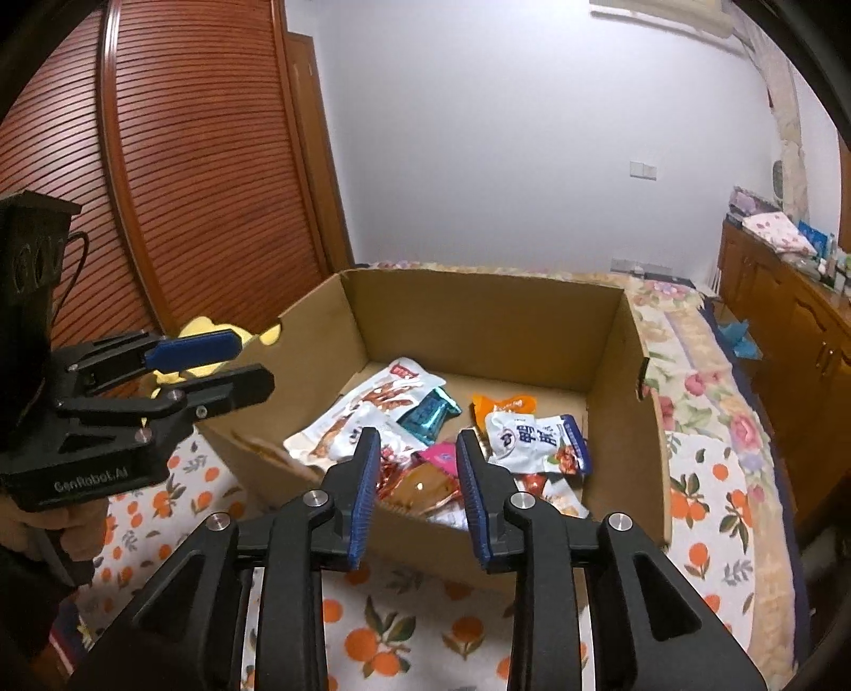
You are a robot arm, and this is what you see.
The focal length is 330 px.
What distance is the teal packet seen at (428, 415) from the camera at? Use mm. Approximately 309 millimetres.
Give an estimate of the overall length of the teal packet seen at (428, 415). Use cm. Approximately 5.2 centimetres.
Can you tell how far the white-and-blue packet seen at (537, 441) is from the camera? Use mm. Approximately 240 millimetres.
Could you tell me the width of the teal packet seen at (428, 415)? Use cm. Approximately 3.3 centimetres.
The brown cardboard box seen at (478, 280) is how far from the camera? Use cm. Approximately 30.5 centimetres.
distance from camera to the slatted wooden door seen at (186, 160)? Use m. Approximately 0.619 metres.
